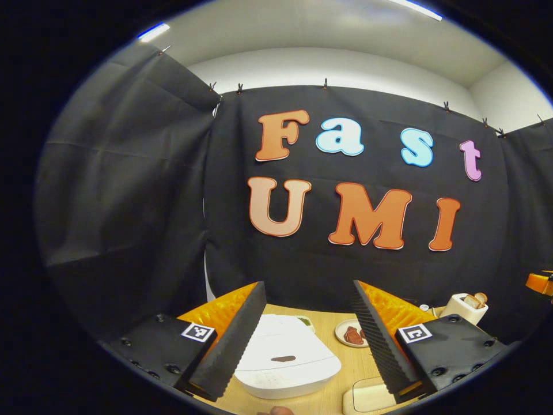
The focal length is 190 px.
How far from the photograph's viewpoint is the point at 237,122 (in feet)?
3.267

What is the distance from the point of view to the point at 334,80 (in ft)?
2.627

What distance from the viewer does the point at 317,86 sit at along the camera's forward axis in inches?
32.81

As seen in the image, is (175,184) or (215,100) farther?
(215,100)

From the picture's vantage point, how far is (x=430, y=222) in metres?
0.639

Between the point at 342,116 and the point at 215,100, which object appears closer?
the point at 342,116

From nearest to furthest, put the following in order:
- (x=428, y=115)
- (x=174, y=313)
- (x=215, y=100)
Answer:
(x=428, y=115)
(x=174, y=313)
(x=215, y=100)

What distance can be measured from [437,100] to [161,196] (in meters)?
1.560

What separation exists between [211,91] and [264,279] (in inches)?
53.81

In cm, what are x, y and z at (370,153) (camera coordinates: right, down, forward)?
(43.0, -29.6, 75.0)

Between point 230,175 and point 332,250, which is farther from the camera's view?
point 230,175

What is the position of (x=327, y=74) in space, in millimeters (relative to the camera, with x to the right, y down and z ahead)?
(260, -920, 810)

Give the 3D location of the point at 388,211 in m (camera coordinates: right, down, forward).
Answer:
(0.500, 0.019, 0.718)

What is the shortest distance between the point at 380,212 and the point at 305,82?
3.125 ft

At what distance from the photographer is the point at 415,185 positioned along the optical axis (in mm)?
669

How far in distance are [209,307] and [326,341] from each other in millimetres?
677

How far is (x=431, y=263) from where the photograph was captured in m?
0.628

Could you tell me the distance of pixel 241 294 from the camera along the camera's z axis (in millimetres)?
124

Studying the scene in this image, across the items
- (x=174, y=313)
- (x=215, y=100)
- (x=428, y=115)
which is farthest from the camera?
(x=215, y=100)

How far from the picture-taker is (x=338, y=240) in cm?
80.1

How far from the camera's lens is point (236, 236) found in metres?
1.015

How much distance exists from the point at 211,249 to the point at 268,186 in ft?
1.862

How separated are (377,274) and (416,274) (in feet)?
0.709
